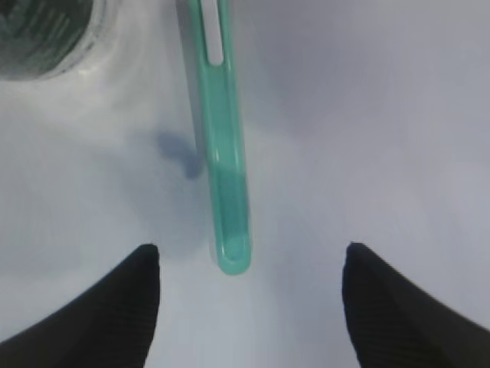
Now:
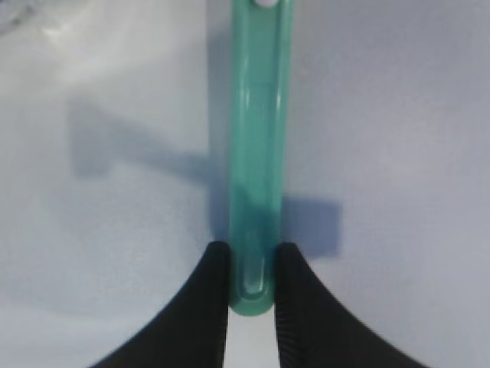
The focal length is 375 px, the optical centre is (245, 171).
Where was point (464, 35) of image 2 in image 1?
[360, 66]
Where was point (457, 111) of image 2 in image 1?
[361, 116]
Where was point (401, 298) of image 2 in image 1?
[339, 253]
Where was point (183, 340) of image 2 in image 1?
on the gripper
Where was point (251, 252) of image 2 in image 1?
[229, 222]
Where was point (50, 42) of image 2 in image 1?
[83, 78]
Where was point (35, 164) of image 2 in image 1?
[69, 165]
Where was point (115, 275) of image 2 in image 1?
[128, 248]
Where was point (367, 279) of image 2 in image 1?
[313, 240]
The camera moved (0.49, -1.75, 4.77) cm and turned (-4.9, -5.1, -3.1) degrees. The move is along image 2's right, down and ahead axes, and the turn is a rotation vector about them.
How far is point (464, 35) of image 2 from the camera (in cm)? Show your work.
Match in image 1: (360, 66)
Lens distortion: small
Corrected for the turn = (360, 66) rotated by (4.9, 5.1, 3.1) degrees = (408, 34)
Disparity in x = 408 - 464 = -56 px
Pixels from centre = 408 - 245 = 163 px
Depth = (focal length * move right - pixels from centre * move ahead) / disparity = (375 * 0.49 - 163 * 4.77) / (-56) = (183.75 - 777.51) / (-56) = -593.76 / (-56) = 10.6 cm
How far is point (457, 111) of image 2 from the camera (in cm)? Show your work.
Match in image 1: (361, 116)
Lens distortion: small
Corrected for the turn = (361, 116) rotated by (4.9, 5.1, 3.1) degrees = (405, 88)
Disparity in x = 405 - 457 = -52 px
Pixels from centre = 405 - 245 = 160 px
Depth = (focal length * move right - pixels from centre * move ahead) / disparity = (375 * 0.49 - 160 * 4.77) / (-52) = (183.75 - 763.2) / (-52) = -579.45 / (-52) = 11.1 cm
